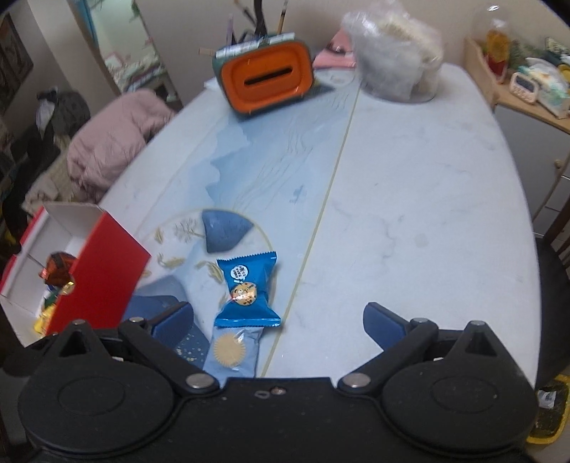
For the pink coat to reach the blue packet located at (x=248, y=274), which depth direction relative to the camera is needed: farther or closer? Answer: Closer.
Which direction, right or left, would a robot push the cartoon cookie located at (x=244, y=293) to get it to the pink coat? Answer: Left.
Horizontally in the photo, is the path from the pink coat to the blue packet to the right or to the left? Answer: Right.
